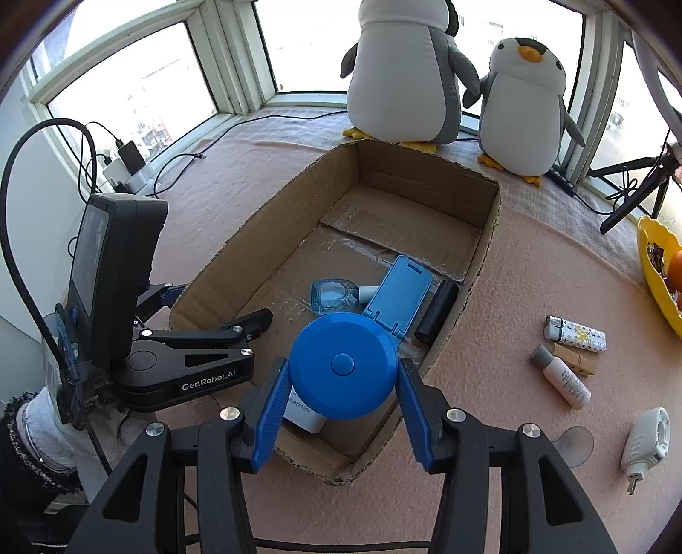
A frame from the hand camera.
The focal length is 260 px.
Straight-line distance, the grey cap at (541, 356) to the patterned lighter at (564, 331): 42 mm.
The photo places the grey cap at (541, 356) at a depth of 160 mm.
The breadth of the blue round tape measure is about 47 mm.
